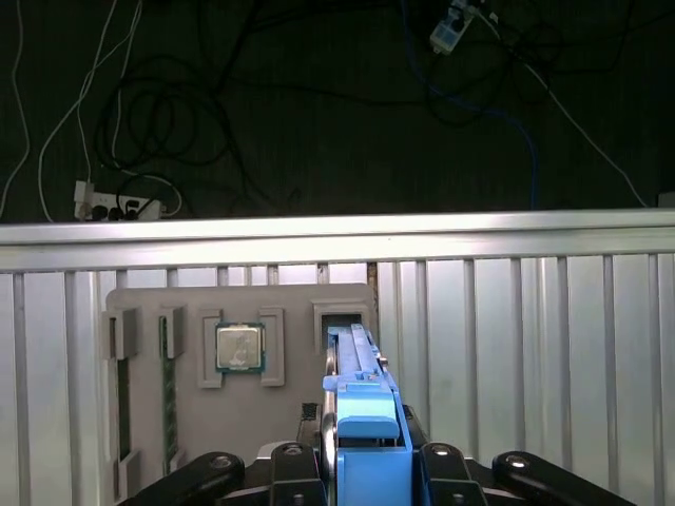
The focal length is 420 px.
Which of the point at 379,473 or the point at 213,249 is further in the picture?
the point at 213,249

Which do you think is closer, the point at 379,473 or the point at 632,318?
the point at 379,473

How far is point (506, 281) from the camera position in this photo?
340 millimetres

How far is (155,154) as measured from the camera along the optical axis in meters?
1.133

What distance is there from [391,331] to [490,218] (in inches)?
4.81

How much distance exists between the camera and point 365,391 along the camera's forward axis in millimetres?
128

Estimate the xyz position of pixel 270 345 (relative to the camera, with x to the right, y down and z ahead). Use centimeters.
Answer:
(-5.0, 6.5, 31.3)

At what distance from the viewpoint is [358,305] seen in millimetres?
307

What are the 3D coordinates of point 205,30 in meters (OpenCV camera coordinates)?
(-0.362, -0.625, 1.129)

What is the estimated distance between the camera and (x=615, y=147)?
47.65 inches

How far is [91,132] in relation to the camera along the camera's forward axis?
1129mm

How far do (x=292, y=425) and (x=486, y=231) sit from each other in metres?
0.219

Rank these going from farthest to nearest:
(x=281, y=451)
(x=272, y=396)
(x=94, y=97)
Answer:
(x=94, y=97) → (x=272, y=396) → (x=281, y=451)

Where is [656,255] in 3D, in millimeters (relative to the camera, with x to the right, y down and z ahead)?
(268, -3, 347)

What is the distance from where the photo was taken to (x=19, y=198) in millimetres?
1124

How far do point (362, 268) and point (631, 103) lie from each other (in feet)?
4.264

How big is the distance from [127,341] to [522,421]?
316 millimetres

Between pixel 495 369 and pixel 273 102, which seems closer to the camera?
pixel 495 369

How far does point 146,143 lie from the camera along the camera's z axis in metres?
1.132

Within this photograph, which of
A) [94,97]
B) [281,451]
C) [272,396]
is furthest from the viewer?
[94,97]

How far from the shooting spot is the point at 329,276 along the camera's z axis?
333 mm

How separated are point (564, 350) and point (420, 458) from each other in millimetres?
286

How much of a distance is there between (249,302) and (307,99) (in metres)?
0.954
